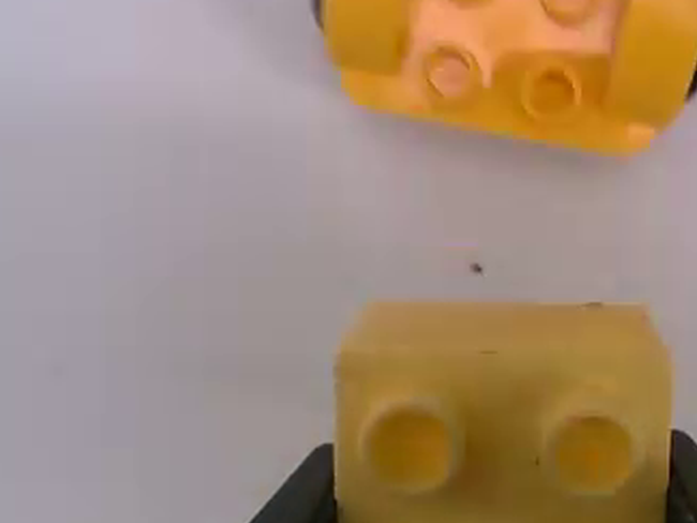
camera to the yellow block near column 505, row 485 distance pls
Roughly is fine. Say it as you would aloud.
eight centimetres
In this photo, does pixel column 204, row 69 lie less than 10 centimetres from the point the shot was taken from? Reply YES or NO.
NO
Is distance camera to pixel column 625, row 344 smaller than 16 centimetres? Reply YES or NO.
YES
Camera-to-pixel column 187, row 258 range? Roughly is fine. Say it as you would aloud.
sixteen centimetres
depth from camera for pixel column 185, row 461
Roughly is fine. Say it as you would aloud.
seventeen centimetres
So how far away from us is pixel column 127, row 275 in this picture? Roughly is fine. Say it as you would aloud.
seventeen centimetres
